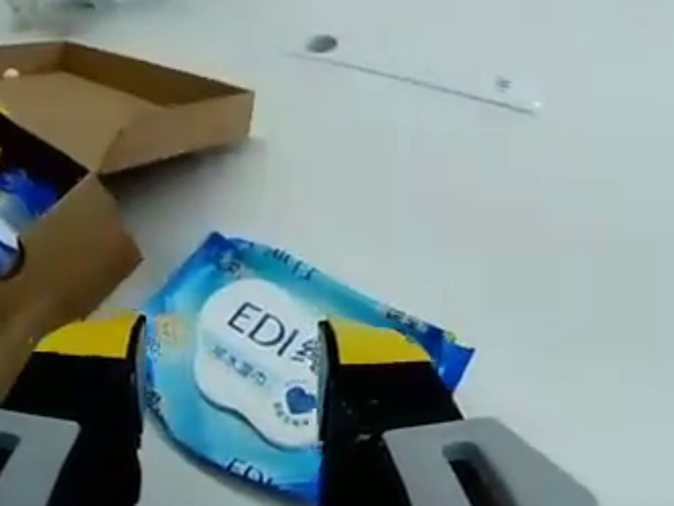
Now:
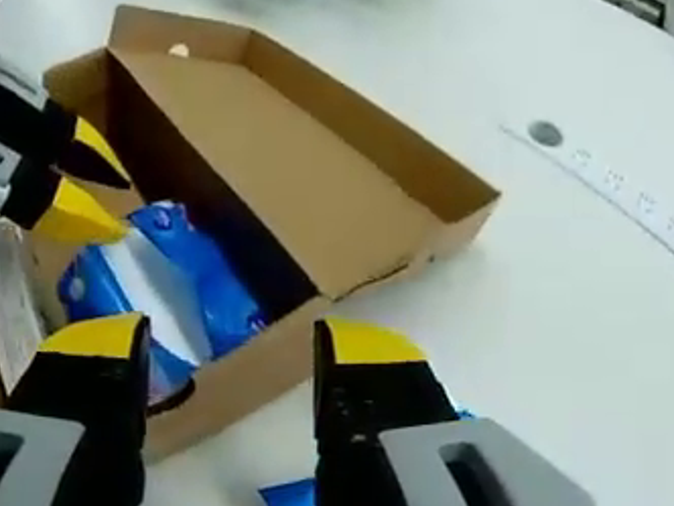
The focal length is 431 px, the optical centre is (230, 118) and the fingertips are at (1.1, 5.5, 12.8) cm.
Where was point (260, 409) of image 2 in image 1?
[112, 293]
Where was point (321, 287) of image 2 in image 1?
[92, 169]
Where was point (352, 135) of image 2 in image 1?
[140, 91]
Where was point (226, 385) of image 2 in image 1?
[51, 253]
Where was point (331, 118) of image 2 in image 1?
[128, 86]
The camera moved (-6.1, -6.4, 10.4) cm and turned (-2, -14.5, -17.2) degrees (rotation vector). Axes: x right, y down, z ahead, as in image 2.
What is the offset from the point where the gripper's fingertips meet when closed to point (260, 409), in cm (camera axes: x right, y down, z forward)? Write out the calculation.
Match in image 1: (112, 293)
Lens distortion: too large to triangulate
Depth by eye ≈ 19.4 cm
Right of the camera ≈ 1.6 cm
Down from the camera ≈ 15.7 cm
Offset = (right, down, depth) − fingertips = (1.6, 15.7, 19.4) − (1.1, 5.5, 12.8) = (0.5, 10.2, 6.6) cm
Between the fingers? no
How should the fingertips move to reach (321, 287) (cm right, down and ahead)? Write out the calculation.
Match in image 1: (92, 169)
Lens distortion: too large to triangulate
Depth by eye ≈ 16.2 cm
Right of the camera ≈ 3.7 cm
Down from the camera ≈ 6.8 cm
Offset = (right, down, depth) − fingertips = (3.7, 6.8, 16.2) − (1.1, 5.5, 12.8) = (2.6, 1.3, 3.4) cm
Between the fingers? no
